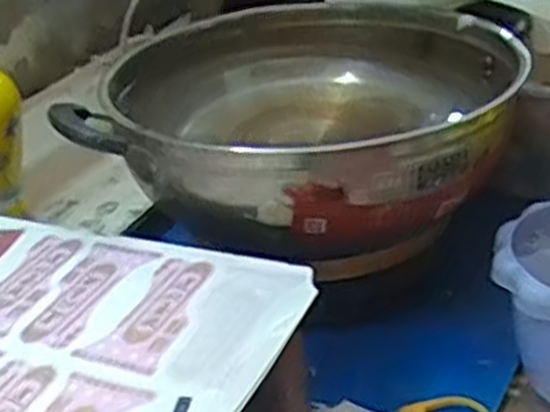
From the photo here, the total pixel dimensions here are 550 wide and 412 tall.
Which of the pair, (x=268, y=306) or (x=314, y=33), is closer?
(x=268, y=306)

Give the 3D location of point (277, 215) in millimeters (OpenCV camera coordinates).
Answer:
(2, 7, 579)

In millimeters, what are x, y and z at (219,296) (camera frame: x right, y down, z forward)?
(-34, 56, 523)

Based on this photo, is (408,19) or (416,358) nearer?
(416,358)

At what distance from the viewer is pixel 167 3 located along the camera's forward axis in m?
1.45

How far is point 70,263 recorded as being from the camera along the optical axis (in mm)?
579

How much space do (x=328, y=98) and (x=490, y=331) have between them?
0.819ft

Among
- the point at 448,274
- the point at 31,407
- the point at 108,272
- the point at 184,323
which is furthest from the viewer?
the point at 448,274

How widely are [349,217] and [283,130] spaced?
0.14 m

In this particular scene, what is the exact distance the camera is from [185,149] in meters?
0.58

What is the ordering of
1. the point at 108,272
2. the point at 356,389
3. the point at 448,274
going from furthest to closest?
1. the point at 448,274
2. the point at 356,389
3. the point at 108,272

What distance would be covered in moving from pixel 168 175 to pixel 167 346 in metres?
0.16

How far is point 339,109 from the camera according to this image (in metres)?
0.73

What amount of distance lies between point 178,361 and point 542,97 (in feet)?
1.55

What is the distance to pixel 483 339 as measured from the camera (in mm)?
679

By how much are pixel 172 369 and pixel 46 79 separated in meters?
0.92

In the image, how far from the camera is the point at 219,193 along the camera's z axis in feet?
1.94

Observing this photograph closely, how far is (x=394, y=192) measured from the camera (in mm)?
588

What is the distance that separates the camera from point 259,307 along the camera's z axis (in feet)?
1.68

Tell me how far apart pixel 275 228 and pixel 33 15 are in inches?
31.40

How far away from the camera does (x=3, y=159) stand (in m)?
0.73

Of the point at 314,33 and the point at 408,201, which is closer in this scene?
the point at 408,201

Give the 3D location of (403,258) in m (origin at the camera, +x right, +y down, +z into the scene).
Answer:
(0.100, 0.041, 0.663)
